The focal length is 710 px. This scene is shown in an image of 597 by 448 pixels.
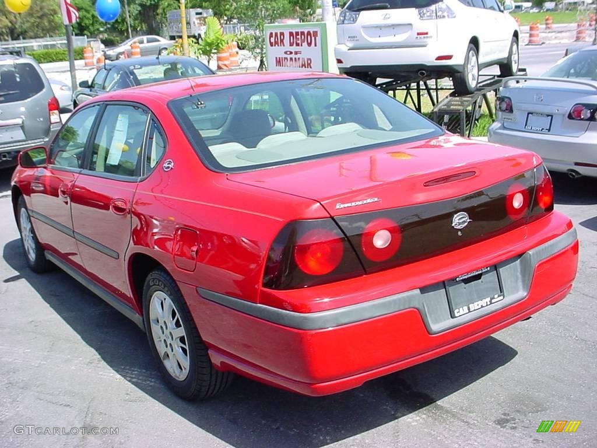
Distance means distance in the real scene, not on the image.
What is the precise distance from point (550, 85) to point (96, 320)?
194 inches

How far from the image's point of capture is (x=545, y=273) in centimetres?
349

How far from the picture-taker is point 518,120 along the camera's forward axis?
7.34 m

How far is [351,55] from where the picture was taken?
34.5 ft

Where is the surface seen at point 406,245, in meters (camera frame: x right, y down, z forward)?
(0.47, 0.09, 3.09)

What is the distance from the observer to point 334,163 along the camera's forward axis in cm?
351

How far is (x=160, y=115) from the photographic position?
12.9 feet

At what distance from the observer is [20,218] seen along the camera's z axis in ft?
20.8

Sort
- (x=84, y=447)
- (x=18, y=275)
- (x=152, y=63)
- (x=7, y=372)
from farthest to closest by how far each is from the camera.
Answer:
(x=152, y=63), (x=18, y=275), (x=7, y=372), (x=84, y=447)

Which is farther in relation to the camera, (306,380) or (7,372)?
(7,372)

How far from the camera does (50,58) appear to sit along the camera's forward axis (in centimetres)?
4656

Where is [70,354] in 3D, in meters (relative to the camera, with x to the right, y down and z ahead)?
(-1.45, 0.83, 4.51)

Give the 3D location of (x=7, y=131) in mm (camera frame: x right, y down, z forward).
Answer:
(-4075, -1293, 9938)

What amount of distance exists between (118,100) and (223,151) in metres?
1.19

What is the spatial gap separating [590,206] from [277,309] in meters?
5.04

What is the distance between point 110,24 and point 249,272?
7699 centimetres

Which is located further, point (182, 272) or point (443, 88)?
point (443, 88)

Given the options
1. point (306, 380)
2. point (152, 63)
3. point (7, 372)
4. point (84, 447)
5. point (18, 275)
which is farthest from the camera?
point (152, 63)

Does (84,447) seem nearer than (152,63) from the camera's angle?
Yes

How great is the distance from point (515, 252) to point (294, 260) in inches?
44.8

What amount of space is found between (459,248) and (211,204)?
1163 mm

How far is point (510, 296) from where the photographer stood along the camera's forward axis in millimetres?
3342

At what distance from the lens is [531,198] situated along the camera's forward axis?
140 inches
